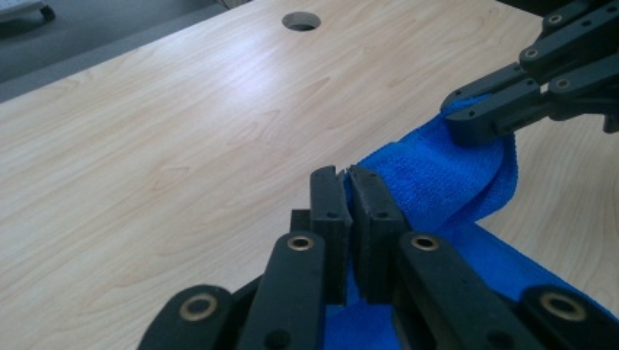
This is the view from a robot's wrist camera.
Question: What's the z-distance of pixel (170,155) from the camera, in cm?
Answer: Depth: 26.5 centimetres.

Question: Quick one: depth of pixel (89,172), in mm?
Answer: Close to 252 millimetres.

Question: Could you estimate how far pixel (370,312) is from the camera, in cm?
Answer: Depth: 18.7 centimetres.

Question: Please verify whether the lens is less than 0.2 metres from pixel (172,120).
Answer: nope

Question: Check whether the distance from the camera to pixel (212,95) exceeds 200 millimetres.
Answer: yep

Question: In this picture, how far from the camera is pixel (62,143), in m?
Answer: Somewhere near 0.269 metres.

